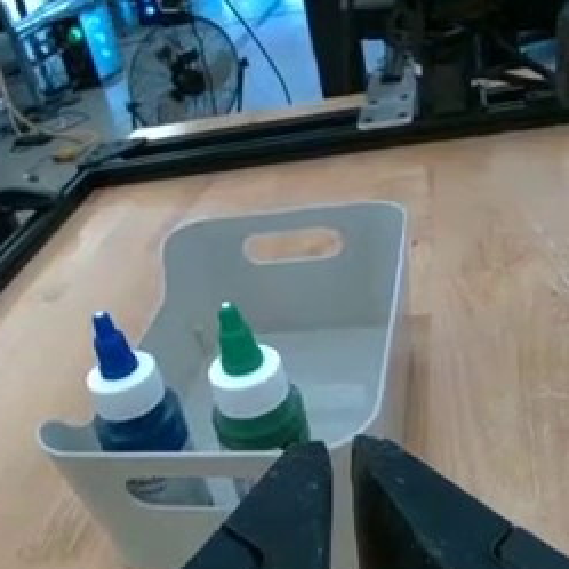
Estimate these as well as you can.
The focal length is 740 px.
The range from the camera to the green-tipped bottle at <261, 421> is 26.6 cm.
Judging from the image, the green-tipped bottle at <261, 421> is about 4.6 cm long.
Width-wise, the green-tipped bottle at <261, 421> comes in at 2.7 cm.
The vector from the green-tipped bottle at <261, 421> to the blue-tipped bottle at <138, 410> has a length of 4.8 cm.
